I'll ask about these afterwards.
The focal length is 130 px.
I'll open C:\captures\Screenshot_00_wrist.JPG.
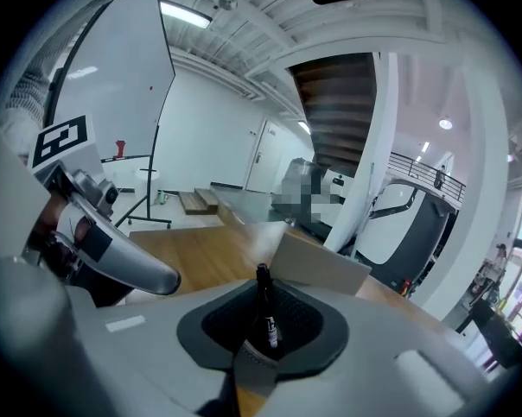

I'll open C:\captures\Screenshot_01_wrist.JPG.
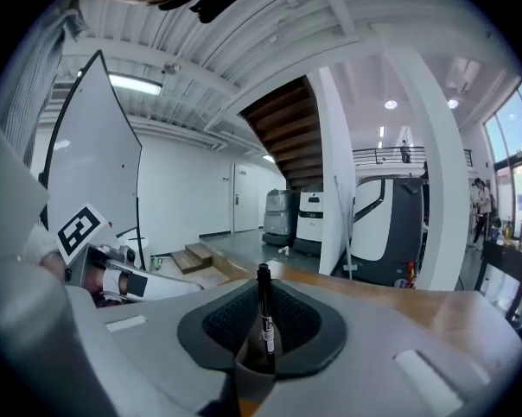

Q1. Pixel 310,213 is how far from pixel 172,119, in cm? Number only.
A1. 312

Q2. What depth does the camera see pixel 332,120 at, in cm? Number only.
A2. 109

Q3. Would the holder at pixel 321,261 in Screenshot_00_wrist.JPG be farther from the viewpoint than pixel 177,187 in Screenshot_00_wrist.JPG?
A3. no

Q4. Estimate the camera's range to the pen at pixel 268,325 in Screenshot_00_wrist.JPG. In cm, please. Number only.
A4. 9

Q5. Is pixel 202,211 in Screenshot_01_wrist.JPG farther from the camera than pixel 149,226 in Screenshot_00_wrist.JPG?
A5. yes

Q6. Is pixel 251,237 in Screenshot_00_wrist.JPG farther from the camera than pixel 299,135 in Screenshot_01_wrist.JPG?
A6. no

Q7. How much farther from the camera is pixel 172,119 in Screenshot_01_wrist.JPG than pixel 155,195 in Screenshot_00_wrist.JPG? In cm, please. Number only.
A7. 28

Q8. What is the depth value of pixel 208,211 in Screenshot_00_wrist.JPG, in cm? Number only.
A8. 206

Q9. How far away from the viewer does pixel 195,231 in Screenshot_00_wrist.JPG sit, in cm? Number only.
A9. 35

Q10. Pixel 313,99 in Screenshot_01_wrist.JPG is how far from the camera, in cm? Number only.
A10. 146

